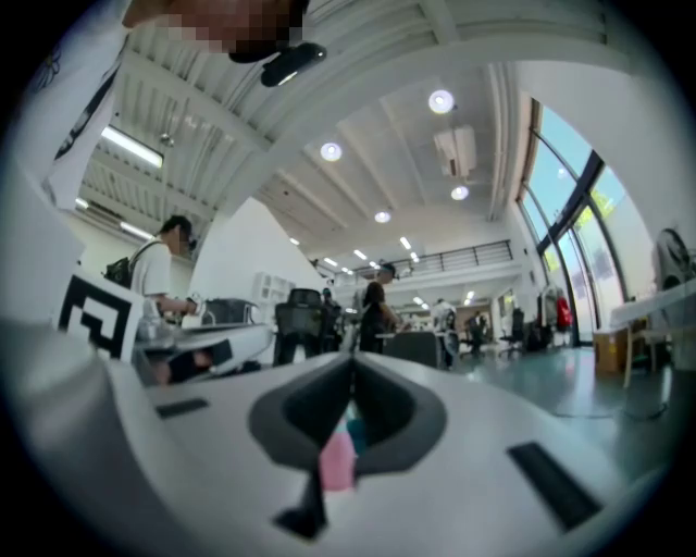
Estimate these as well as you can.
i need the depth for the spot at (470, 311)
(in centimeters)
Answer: 591.8 centimeters.
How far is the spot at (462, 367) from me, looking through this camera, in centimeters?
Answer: 261.9 centimeters.
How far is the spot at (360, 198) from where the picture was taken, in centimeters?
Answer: 662.8 centimeters.
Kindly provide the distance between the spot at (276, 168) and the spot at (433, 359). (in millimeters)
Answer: 2226 millimeters.
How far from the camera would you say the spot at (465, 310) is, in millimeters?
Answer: 6030 millimeters.
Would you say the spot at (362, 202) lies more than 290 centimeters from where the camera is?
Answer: Yes.
